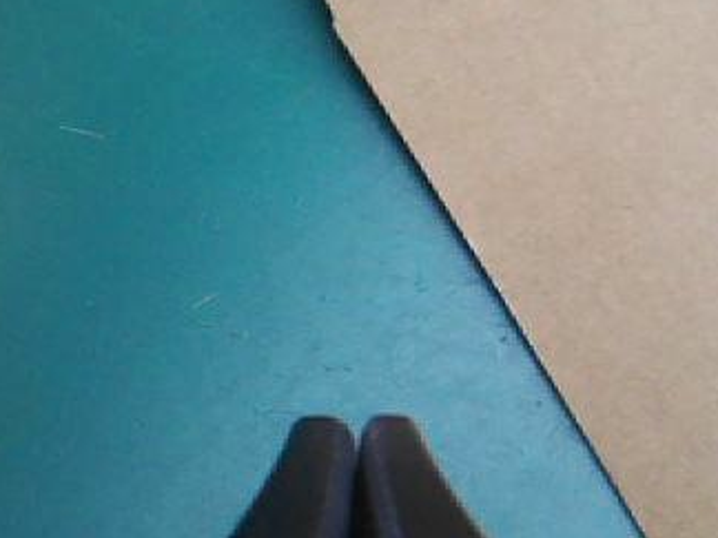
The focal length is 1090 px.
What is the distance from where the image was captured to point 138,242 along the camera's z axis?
9.25 inches

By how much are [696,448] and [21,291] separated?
0.142m

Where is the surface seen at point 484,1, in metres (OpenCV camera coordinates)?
(0.029, -0.061, 0.248)

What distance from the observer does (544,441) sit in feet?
0.728

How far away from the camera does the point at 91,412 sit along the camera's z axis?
226 mm

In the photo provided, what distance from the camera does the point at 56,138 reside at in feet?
0.793

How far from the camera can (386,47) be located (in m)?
0.245

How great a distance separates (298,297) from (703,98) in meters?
0.099

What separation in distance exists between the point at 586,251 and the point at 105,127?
0.109 m

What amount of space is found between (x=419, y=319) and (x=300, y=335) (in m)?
0.025

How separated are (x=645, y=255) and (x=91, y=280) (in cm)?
11.7

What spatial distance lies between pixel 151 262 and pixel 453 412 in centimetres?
7.1

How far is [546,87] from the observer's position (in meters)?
0.242

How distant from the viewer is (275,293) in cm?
23.1

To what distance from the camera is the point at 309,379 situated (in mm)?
226

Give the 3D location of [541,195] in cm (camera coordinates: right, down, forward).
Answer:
(3.9, -1.6, 23.5)

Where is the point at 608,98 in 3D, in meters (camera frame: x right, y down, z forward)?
(0.055, -0.038, 0.240)

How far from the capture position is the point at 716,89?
0.240 meters
